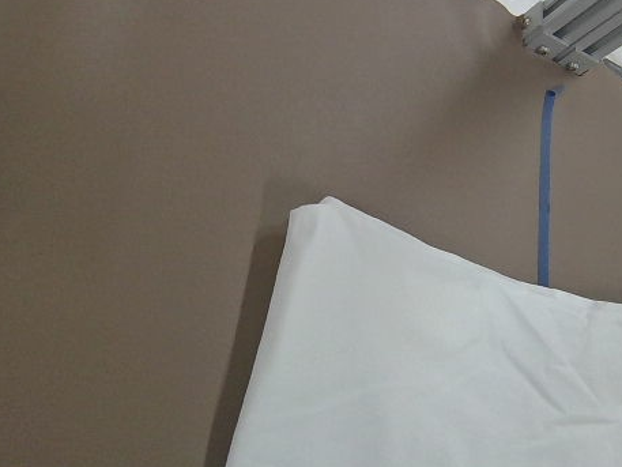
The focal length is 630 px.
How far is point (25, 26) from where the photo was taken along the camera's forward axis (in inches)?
13.07

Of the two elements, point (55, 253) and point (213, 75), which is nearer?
point (55, 253)

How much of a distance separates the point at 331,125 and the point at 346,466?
0.647 ft

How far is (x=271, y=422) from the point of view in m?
0.322

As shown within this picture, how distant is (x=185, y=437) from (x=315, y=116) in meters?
0.198

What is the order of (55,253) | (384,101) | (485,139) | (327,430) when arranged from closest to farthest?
(55,253) → (327,430) → (384,101) → (485,139)

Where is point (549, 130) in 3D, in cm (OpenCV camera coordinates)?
(18.5, -8.0, 47.8)

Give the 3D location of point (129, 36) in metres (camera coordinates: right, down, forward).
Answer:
(-0.100, -0.110, 0.355)

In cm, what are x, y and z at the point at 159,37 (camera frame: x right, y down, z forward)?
(-8.6, -11.1, 36.2)

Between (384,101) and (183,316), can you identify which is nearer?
(183,316)

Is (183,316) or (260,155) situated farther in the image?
(260,155)

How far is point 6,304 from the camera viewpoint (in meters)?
0.292

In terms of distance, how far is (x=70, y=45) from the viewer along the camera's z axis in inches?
13.35

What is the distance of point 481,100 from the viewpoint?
0.457 m

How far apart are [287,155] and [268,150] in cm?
1.2

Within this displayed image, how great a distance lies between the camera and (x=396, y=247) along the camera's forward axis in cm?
38.5

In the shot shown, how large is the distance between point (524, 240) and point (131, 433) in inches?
11.06

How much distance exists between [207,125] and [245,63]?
0.168 feet

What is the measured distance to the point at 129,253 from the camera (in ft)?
1.052

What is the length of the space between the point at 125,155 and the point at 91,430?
0.440 ft

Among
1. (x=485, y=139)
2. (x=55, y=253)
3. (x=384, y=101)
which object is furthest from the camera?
(x=485, y=139)

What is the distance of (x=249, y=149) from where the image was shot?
0.366 metres

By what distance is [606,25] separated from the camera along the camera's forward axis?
451mm
